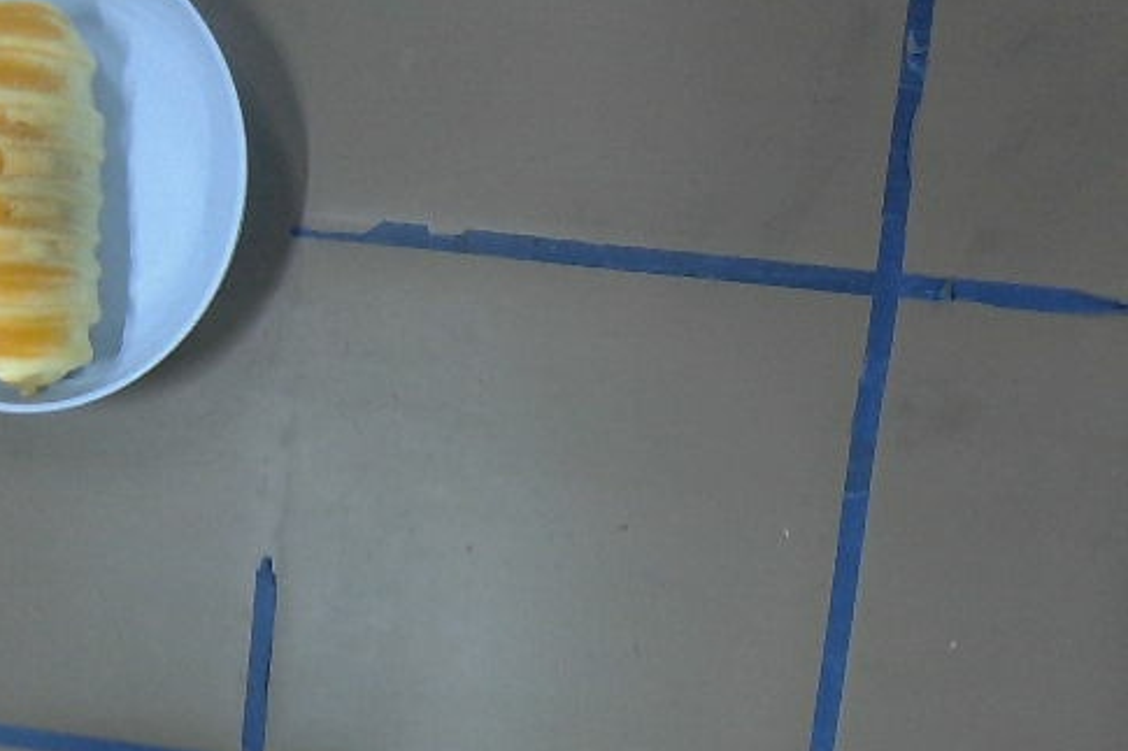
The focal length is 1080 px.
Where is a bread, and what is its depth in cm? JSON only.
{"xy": [12, 147], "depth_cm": 42.3}
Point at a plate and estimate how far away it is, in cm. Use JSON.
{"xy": [163, 84], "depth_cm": 45.5}
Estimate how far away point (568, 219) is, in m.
0.44
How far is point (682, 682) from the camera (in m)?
0.45
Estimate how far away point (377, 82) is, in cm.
44.9
